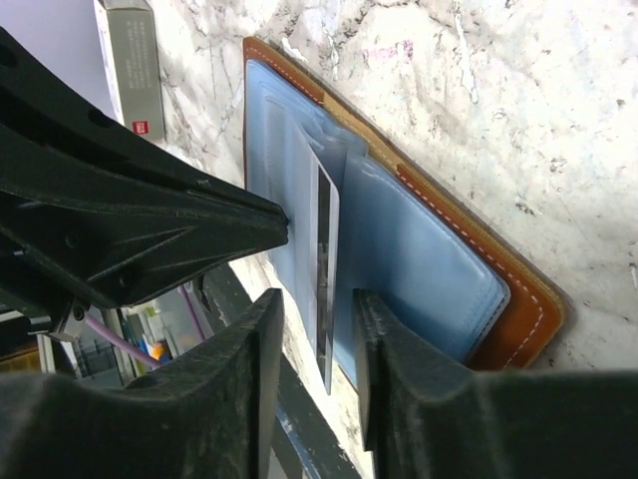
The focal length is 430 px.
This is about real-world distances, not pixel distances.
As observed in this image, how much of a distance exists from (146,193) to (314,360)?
123 millimetres

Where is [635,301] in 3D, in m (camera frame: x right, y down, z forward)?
(0.059, 0.012, 0.078)

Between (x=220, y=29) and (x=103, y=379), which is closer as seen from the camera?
(x=220, y=29)

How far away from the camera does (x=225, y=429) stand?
6.3cm

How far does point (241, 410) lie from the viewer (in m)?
0.074

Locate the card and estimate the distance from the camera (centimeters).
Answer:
(325, 249), 15.0 centimeters

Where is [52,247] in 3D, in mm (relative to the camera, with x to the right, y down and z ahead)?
(-96, 3, 159)

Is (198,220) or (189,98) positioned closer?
(198,220)

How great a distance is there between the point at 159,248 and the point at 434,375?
14.1cm

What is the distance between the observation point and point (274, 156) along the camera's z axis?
179mm

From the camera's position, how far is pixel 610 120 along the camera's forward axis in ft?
0.242

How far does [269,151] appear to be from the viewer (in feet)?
0.600

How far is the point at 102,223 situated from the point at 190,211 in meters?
0.035

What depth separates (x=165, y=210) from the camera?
0.159 meters

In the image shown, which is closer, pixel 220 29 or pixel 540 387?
pixel 540 387

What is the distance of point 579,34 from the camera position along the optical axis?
0.075 metres

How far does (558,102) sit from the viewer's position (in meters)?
0.081

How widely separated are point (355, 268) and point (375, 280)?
0.011 meters
